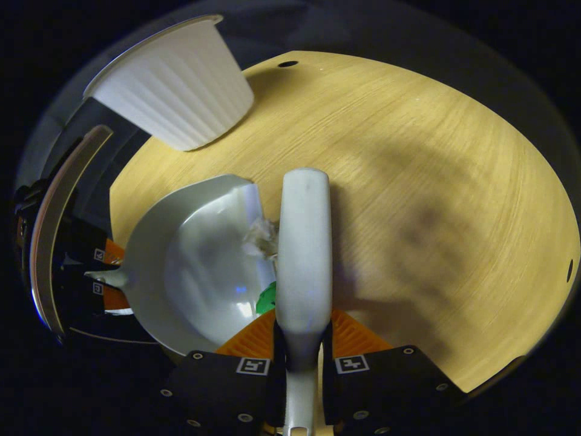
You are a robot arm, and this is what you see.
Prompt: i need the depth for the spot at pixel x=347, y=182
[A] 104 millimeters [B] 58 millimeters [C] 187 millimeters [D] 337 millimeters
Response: C

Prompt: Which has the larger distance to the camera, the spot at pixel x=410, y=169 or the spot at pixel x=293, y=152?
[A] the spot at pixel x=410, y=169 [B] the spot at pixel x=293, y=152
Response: B

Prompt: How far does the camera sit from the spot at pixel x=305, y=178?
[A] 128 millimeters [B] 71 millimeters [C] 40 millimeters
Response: A

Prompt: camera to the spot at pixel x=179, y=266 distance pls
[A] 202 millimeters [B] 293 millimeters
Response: A

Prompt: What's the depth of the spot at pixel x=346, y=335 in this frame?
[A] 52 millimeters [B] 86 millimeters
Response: B

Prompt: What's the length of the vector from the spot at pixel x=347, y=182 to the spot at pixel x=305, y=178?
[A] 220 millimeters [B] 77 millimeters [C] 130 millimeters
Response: B

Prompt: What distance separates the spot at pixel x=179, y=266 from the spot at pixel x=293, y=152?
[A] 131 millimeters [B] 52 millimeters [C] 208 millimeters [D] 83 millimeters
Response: C

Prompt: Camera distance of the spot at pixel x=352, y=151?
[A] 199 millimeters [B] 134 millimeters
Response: A

